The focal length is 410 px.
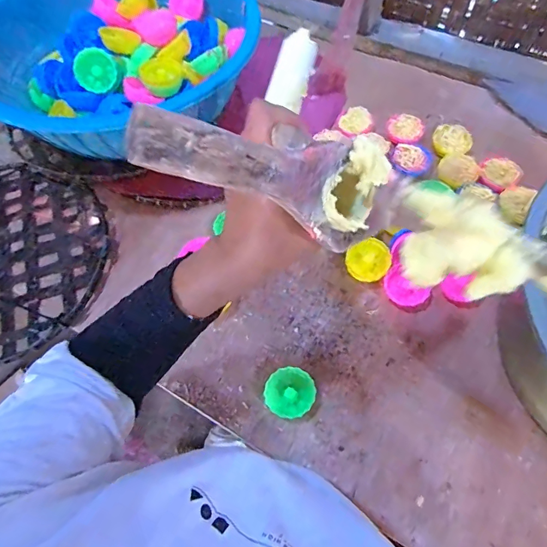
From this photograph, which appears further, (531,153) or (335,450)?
(531,153)

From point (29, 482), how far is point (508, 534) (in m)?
0.470

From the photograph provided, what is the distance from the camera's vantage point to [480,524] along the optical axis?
44.1 centimetres

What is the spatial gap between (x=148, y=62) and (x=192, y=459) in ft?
1.869

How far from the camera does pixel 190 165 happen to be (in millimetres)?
189

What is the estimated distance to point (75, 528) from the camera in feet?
0.746

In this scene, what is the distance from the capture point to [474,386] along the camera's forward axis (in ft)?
1.676

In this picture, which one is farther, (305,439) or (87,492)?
(305,439)

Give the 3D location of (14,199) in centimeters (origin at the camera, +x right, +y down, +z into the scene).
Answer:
(-42.6, -12.2, 67.4)

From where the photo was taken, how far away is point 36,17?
0.675 metres

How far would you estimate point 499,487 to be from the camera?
459 mm

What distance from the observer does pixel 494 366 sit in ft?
1.713

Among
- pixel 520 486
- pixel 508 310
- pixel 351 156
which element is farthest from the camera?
pixel 508 310

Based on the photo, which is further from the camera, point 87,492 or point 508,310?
point 508,310

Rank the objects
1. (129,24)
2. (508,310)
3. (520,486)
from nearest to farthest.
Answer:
(520,486) → (508,310) → (129,24)

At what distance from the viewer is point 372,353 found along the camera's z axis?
0.537 metres

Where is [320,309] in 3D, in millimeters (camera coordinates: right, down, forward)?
(65, 51, 566)

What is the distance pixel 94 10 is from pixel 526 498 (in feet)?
3.072

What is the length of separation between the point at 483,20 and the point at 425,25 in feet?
0.374

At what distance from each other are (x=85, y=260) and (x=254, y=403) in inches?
13.05

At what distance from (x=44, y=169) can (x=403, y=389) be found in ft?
2.137

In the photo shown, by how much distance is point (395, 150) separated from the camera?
655mm

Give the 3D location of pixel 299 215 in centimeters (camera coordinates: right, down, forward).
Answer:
(1.6, -3.5, 24.2)
